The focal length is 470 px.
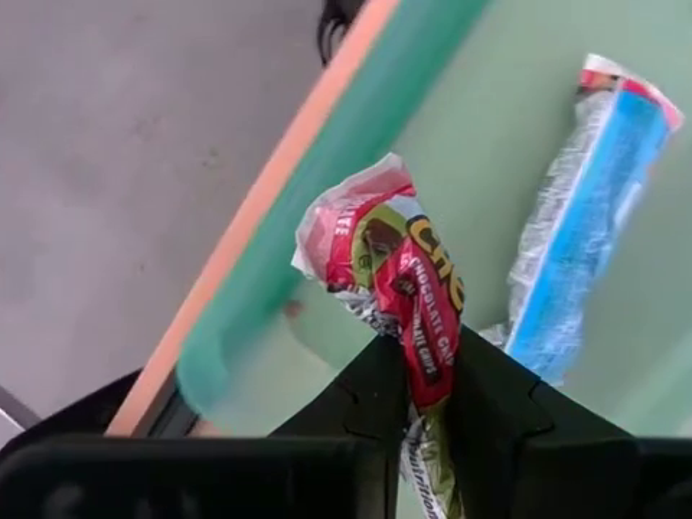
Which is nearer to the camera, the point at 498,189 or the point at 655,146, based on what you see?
the point at 655,146

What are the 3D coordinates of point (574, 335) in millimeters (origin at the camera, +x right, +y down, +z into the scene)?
(79, 26, 155)

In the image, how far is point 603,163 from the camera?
0.498 ft

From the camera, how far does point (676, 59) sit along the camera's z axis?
159 mm

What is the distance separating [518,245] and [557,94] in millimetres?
59

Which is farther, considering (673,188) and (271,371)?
(271,371)

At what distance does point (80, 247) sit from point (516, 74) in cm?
98.4

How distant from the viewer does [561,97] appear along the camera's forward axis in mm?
170

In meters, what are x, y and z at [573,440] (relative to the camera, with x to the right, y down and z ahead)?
(0.028, 0.022, 0.055)

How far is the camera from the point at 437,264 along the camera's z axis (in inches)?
3.42

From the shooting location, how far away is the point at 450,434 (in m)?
0.091

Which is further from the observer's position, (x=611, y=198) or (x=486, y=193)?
(x=486, y=193)

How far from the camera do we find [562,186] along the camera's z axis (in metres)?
0.162

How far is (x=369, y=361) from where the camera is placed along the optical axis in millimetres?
82

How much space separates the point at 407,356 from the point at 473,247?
0.110m

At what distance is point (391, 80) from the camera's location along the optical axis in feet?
0.594

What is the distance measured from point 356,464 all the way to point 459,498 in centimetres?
6.5
